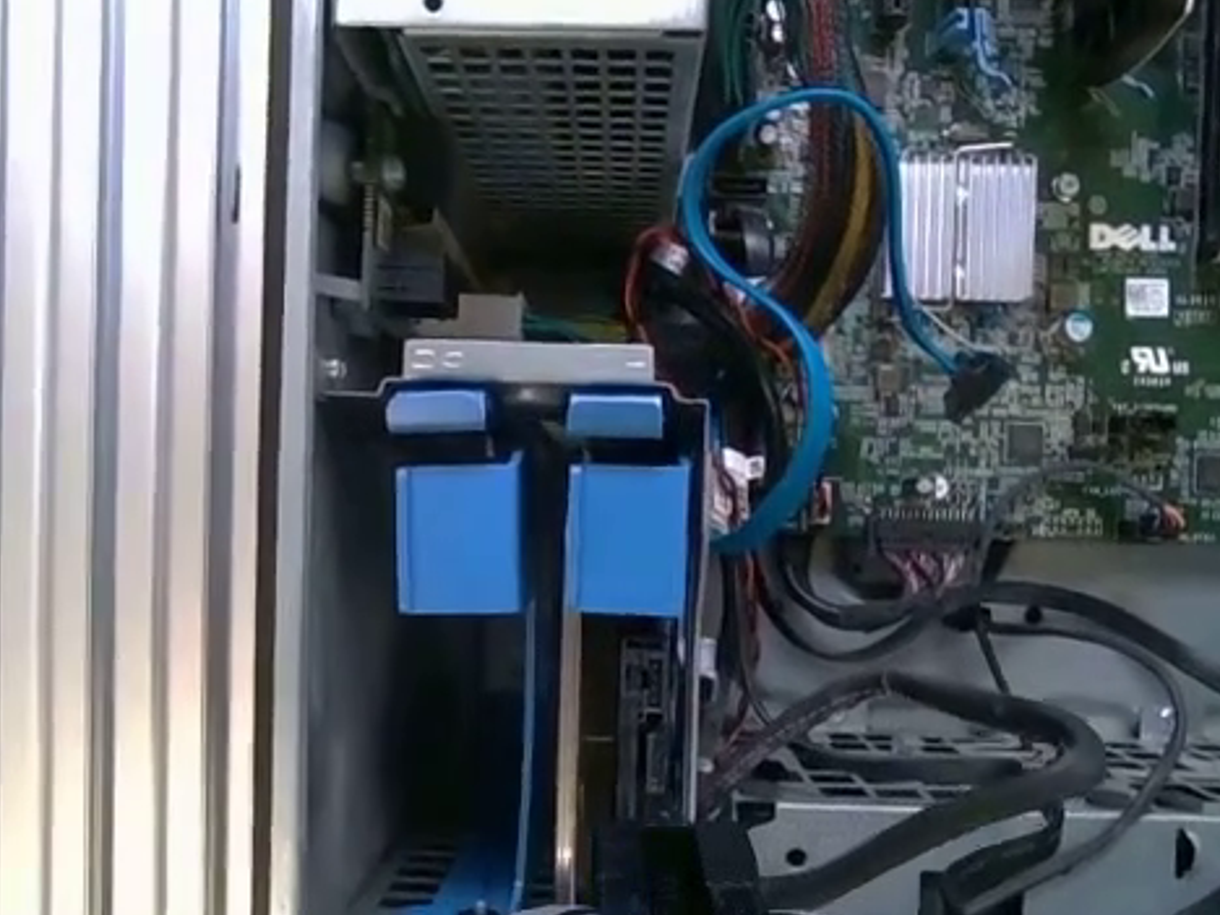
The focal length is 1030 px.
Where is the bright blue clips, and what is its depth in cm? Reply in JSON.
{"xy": [457, 530], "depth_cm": 18.1}
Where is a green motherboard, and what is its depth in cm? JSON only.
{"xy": [1210, 353], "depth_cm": 30.7}
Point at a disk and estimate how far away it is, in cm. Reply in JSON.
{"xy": [626, 689], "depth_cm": 18.6}
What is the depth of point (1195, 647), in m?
0.321
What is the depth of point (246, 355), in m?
0.339
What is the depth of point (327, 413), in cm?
18.0
